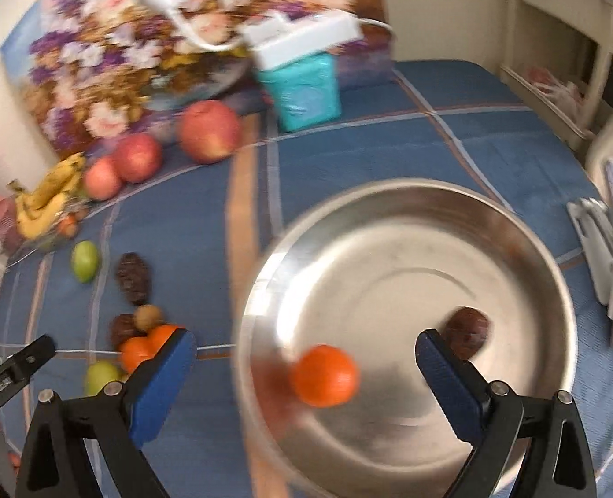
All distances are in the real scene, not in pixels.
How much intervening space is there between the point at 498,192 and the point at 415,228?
101mm

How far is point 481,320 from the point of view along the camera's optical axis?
132 mm

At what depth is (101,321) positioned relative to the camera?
23.0 centimetres

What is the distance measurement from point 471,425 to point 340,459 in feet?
0.38

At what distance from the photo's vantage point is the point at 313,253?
0.20 metres

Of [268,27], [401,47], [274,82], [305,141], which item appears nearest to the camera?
[268,27]

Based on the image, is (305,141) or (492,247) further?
(305,141)

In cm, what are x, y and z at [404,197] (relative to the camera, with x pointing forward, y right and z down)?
(19.5, 7.5, -4.0)

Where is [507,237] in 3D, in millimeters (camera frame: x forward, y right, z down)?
(162, 151, -9)

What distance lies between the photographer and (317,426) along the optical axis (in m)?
0.15

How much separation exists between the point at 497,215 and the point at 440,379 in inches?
5.71

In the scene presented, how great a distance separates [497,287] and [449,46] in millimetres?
435

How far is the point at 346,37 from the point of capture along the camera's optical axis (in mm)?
219

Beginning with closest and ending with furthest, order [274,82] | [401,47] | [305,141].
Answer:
[274,82] < [305,141] < [401,47]

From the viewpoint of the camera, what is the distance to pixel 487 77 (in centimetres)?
30.8

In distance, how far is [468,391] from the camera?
0.06m

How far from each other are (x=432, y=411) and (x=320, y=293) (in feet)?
0.39

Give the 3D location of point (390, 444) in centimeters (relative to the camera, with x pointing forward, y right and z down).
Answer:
(13.5, 5.5, 12.6)

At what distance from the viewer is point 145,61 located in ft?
0.83

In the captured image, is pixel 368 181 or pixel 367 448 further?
pixel 368 181

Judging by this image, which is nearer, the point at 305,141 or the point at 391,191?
the point at 391,191

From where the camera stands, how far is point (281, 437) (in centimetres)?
13.3

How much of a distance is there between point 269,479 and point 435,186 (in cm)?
24.6
